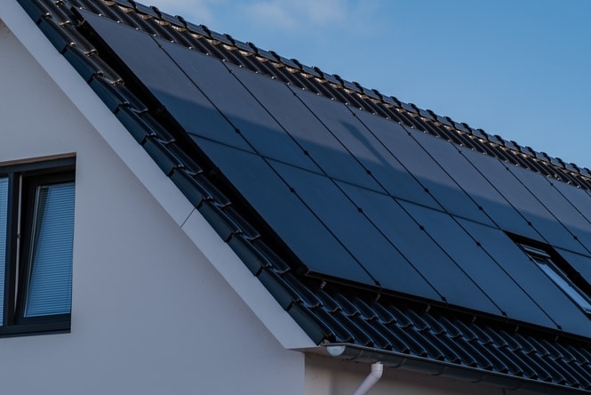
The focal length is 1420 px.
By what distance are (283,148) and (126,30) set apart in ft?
5.44

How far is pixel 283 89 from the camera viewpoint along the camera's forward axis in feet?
44.2

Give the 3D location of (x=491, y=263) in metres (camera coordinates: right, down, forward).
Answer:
(1.81, 0.61, 13.04)

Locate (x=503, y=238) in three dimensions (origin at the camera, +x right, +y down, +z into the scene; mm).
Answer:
(2053, 408, 13937)

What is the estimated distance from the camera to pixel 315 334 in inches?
366

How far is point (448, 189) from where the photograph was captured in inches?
554

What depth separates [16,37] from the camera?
38.0 feet

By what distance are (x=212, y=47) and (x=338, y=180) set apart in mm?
2039

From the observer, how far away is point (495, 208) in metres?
14.6

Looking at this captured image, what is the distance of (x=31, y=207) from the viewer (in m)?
11.5

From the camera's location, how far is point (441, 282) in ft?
38.3

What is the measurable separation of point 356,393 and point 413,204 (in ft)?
11.4

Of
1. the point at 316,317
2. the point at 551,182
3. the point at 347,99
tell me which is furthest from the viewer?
the point at 551,182

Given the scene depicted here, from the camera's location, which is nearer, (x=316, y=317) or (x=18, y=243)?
(x=316, y=317)

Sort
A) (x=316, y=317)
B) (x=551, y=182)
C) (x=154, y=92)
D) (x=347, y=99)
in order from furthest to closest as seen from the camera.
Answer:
(x=551, y=182) → (x=347, y=99) → (x=154, y=92) → (x=316, y=317)

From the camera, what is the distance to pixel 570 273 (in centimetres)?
1481

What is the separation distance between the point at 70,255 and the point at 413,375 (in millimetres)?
2840

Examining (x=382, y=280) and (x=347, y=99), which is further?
(x=347, y=99)

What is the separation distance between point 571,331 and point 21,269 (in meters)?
4.97

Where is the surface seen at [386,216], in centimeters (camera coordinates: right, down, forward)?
(78, 16, 1217)

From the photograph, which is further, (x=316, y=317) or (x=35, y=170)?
(x=35, y=170)

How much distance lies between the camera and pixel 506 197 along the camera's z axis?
15.3 m

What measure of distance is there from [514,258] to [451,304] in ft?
7.90
